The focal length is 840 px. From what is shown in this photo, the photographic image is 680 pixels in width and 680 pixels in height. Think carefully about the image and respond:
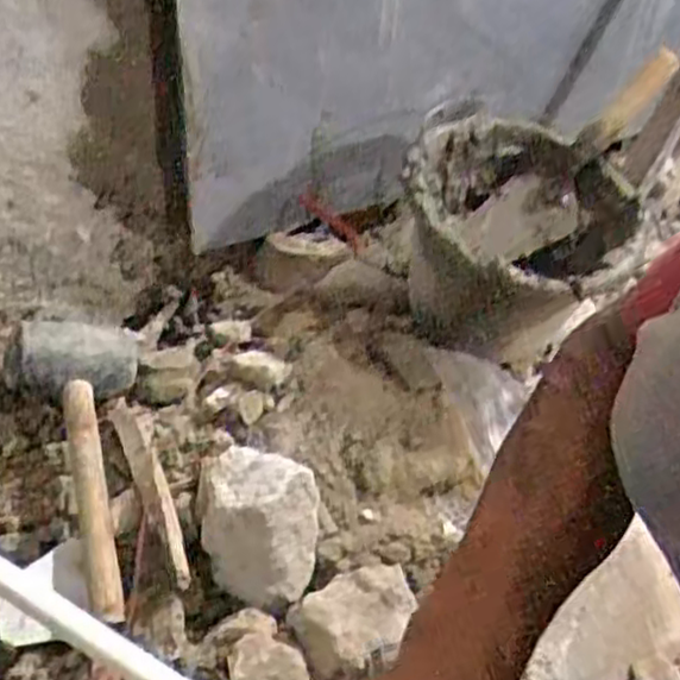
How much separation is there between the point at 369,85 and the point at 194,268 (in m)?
0.263

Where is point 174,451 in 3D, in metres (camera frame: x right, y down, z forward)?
(-0.151, 0.101, 0.765)

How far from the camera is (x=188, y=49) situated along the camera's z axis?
75.2 cm

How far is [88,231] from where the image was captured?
2.729ft

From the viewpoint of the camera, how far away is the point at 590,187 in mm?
836

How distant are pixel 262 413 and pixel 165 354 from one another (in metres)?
0.135

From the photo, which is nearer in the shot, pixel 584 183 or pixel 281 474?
pixel 281 474

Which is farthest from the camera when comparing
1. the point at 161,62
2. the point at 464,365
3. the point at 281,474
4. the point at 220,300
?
the point at 220,300

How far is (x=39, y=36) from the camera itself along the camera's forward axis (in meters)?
0.696

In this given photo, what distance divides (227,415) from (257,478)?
0.408 ft

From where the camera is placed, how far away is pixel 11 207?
77.0 centimetres

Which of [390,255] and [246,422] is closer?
[246,422]

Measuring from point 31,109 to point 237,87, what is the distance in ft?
0.631

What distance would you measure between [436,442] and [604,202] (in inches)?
11.69

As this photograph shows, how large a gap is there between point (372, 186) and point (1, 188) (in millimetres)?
395

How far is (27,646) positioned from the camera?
662mm

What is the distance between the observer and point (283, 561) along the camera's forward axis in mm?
656

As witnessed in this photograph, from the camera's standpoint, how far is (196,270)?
0.903m

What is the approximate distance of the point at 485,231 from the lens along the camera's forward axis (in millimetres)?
874

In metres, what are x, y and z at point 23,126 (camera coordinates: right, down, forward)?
(-0.274, -0.185, 0.723)

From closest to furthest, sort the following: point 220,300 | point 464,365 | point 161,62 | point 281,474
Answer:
1. point 281,474
2. point 161,62
3. point 464,365
4. point 220,300

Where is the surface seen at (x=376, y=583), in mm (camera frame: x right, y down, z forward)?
(28, 188, 654)
